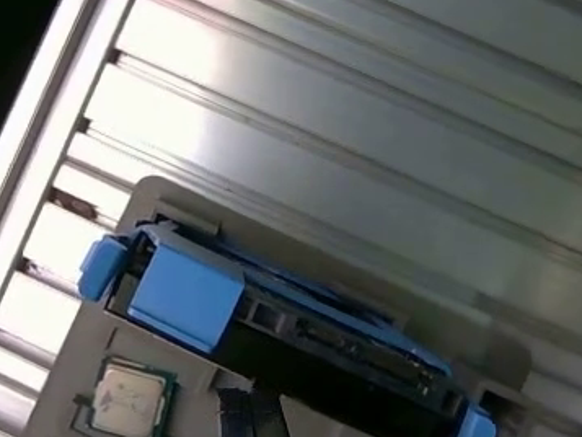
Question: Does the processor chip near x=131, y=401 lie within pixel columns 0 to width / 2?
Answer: Yes.

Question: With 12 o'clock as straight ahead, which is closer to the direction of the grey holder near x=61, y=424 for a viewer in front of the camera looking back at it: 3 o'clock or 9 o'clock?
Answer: 3 o'clock.

